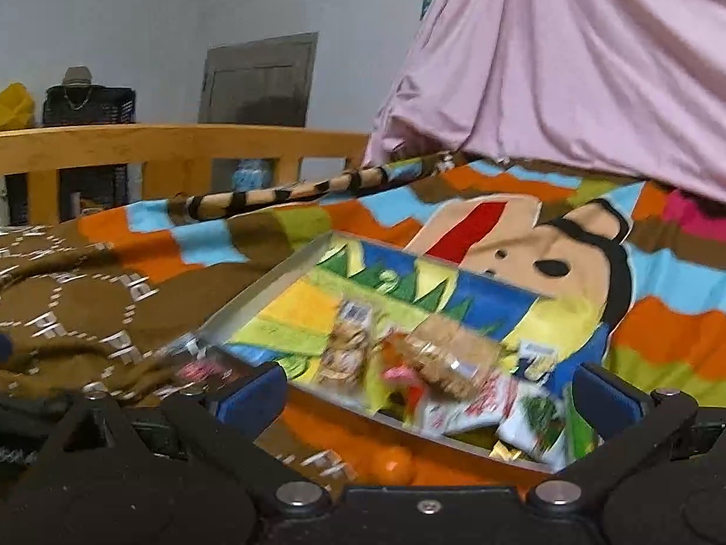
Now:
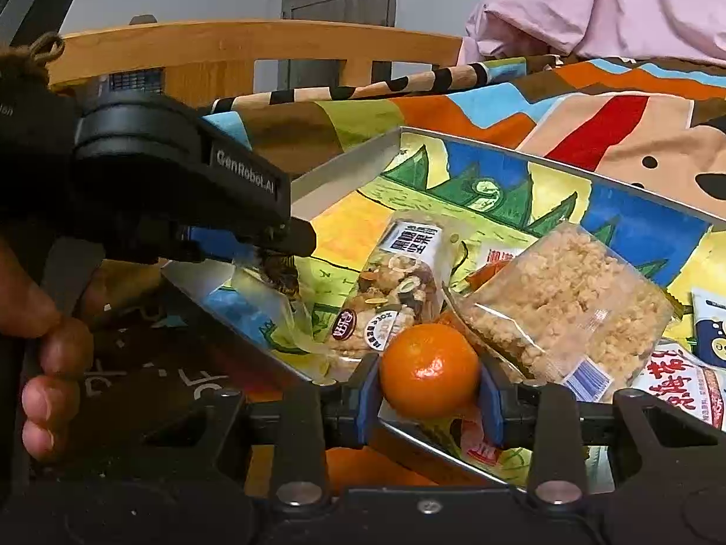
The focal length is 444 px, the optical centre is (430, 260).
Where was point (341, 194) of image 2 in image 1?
[293, 279]
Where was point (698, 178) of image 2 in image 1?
[535, 263]
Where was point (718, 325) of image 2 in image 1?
[531, 360]
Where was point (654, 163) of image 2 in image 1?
[504, 254]
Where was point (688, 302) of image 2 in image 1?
[515, 347]
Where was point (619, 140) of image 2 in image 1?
[480, 238]
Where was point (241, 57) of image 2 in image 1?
[203, 155]
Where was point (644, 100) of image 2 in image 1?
[503, 205]
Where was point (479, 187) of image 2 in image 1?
[383, 275]
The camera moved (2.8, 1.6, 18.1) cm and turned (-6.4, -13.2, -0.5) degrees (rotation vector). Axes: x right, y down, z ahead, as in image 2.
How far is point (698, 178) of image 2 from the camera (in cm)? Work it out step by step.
In image 1: (535, 263)
Lens distortion: too large to triangulate
Estimated depth ≈ 32.2 cm
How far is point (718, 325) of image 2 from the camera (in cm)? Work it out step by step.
In image 1: (531, 360)
Lens distortion: too large to triangulate
Estimated depth ≈ 21.4 cm
